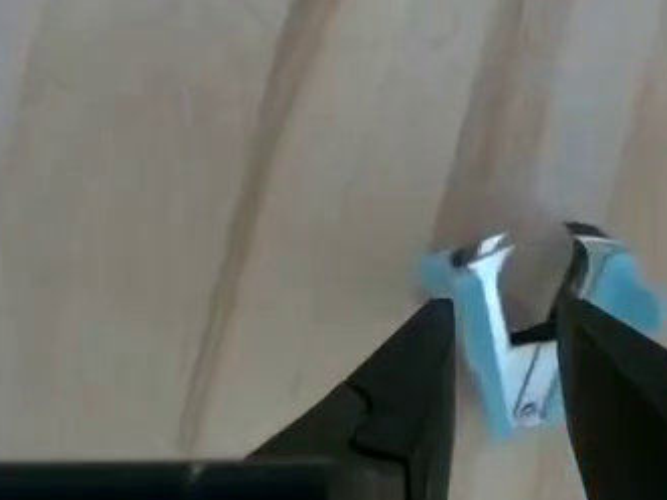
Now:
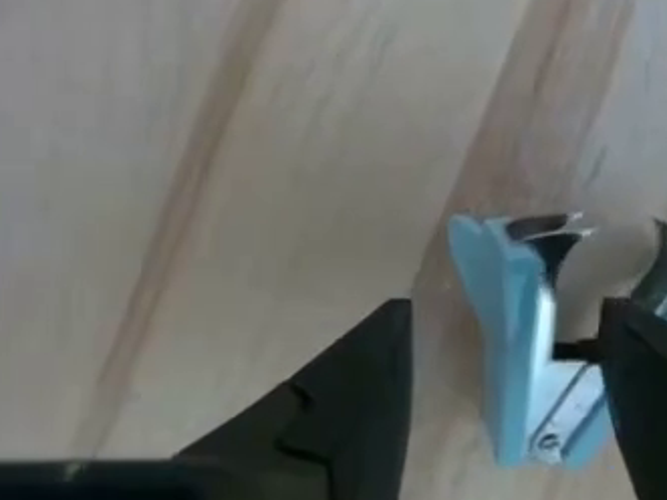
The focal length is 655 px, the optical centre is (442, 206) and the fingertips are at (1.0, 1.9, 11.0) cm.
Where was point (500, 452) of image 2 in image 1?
[490, 422]
